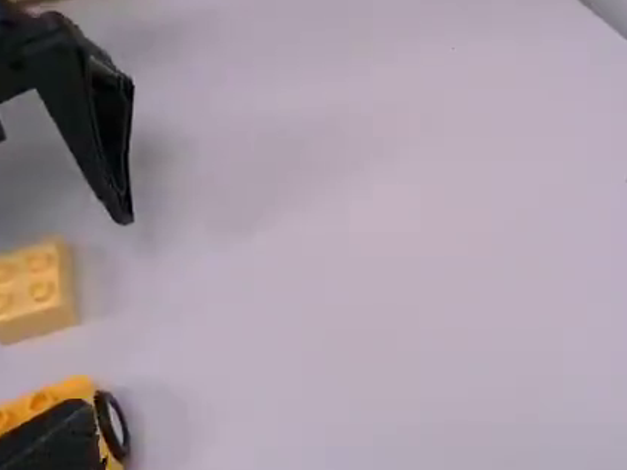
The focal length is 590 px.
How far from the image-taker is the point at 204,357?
26.3cm

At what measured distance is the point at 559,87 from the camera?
351 mm

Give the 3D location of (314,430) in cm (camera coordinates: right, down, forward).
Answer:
(0.1, 7.9, 24.0)

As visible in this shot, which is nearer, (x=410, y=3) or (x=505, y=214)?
(x=505, y=214)

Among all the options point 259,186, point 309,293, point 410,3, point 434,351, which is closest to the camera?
point 434,351

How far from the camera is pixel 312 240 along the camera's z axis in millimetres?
295

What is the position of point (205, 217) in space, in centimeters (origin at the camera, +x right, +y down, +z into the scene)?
(-5.5, -0.9, 30.8)

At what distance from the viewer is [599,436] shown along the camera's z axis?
0.228m

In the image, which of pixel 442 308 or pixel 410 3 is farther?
pixel 410 3

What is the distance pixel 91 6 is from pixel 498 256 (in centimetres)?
33.5

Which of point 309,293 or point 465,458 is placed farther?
point 309,293

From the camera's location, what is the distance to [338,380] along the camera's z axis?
25.2 centimetres

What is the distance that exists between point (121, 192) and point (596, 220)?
0.233 m

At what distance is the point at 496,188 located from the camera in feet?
1.006

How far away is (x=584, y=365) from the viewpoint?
0.807ft

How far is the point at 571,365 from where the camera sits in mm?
247

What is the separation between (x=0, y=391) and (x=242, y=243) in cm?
12.0

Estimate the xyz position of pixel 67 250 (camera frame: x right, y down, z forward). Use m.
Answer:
(-0.116, 0.007, 0.290)

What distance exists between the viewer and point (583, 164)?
313mm

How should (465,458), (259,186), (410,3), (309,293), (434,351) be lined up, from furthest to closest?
1. (410,3)
2. (259,186)
3. (309,293)
4. (434,351)
5. (465,458)

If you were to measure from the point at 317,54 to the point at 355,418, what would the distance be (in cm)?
24.0

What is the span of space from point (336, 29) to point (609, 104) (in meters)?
0.186

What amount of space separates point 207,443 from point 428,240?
0.138 metres
